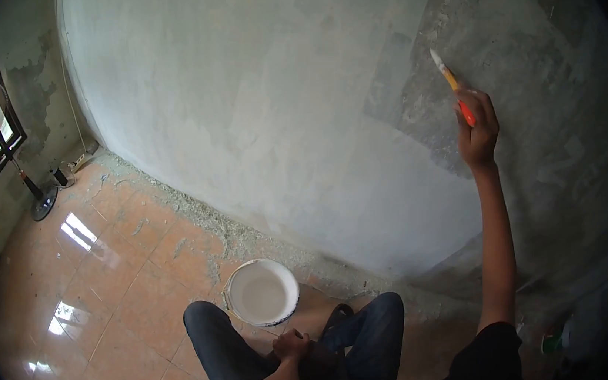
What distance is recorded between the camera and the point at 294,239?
3.733ft

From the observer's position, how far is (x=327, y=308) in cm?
101.0

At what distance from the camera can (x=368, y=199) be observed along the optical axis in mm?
736

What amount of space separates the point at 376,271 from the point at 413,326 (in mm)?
426

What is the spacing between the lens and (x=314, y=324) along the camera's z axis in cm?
94.5

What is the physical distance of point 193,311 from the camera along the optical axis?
1.487ft

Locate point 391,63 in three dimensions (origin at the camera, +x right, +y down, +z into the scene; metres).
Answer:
(0.188, -0.264, 0.401)

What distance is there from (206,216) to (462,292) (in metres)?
1.59

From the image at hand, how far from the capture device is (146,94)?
69.8 cm

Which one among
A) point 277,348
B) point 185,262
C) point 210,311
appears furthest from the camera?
point 185,262

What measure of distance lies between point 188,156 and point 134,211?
62.0 centimetres

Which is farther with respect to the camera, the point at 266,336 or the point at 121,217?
the point at 121,217

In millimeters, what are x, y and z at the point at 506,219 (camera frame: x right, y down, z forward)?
(339, 55, 264)

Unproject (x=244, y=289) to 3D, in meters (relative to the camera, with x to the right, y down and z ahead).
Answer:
(-0.257, 0.440, 0.914)

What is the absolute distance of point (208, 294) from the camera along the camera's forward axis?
0.94 metres

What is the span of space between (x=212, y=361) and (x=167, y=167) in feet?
3.40

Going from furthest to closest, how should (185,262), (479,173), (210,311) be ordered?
(185,262)
(210,311)
(479,173)

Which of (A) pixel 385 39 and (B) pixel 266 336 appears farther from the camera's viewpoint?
(B) pixel 266 336

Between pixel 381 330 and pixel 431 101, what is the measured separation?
60.6cm

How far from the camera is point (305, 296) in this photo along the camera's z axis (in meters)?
1.04

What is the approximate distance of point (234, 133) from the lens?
2.360ft

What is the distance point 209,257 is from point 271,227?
36.2cm
